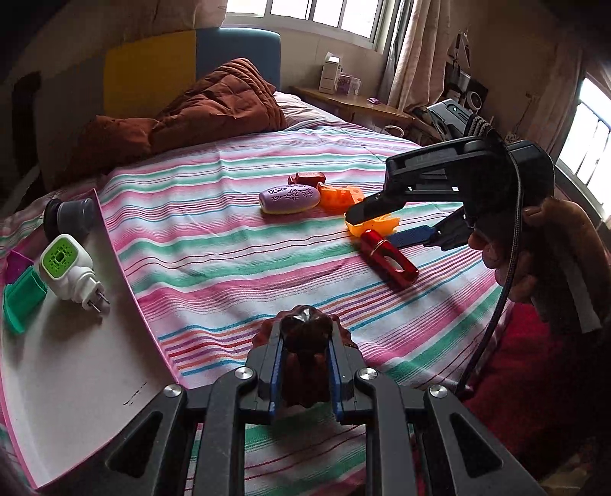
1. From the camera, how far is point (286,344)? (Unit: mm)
102 mm
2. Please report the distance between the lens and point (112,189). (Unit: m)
0.247 m
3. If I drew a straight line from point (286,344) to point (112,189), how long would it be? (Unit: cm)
34.4 cm
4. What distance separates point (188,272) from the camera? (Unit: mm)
190 mm
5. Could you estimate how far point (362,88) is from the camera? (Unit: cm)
125.9 cm
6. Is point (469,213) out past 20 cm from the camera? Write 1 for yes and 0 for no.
0
